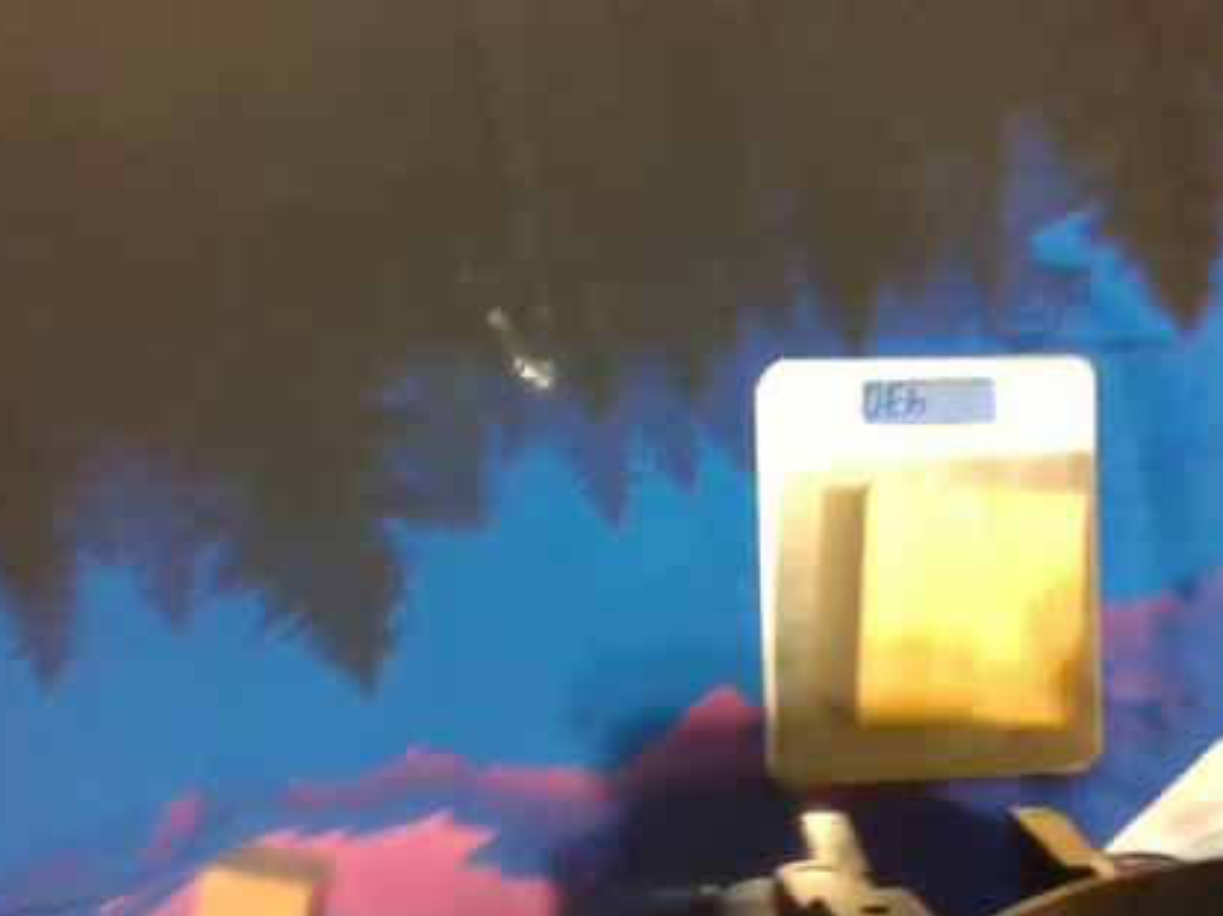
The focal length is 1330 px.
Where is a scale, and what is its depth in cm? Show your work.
Position in the image: (920, 455)
Opposite edges: (924, 361), (932, 779)
Apparent span = √((932 − 924)² + (779 − 361)²) = 418 px
Physical span ≈ 13.0 cm
Depth = focal length × physical span / apparent span = 1330 × 13.0 / 418 = 41.4 cm
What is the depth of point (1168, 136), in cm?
42.7
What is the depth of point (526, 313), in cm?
40.5
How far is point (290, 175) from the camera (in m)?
0.396
